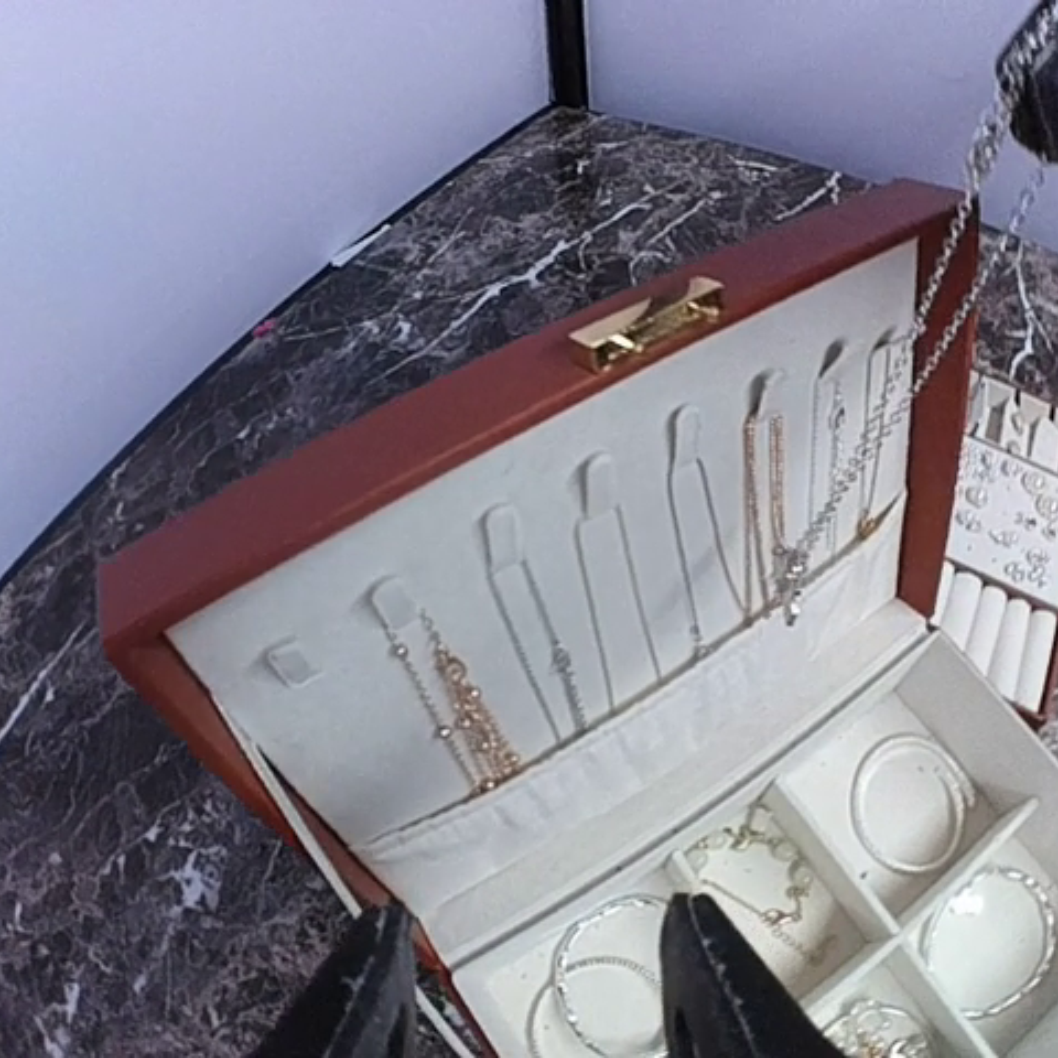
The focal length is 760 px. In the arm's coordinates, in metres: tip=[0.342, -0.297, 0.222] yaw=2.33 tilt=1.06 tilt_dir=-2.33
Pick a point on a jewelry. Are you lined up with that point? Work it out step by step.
Jewelry: at (959, 787)
Where the gripper would land if it went straight down: (585, 989)
Offset right in the image ≈ 0.169 m
Offset up in the image ≈ 0.065 m
Image right, in the arm's axes = (cos(yaw), sin(yaw)) = (cos(2.33), sin(2.33)) = (-0.688, 0.725)
Image up, in the arm's axes = (-sin(yaw), cos(yaw)) = (-0.725, -0.688)
Move = offset right * image right + offset up * image up = 0.169 * (-0.688, 0.725) + 0.065 * (-0.725, -0.688) = (-0.163, 0.078) m
New position = tip + move = (0.342, -0.297) + (-0.163, 0.078) = (0.179, -0.219) m
Length of the move = sqrt((-0.163)^2 + 0.078^2) = 0.181 m
Lined up (within 0.02 m)? 0.181 >= 0.02, so no
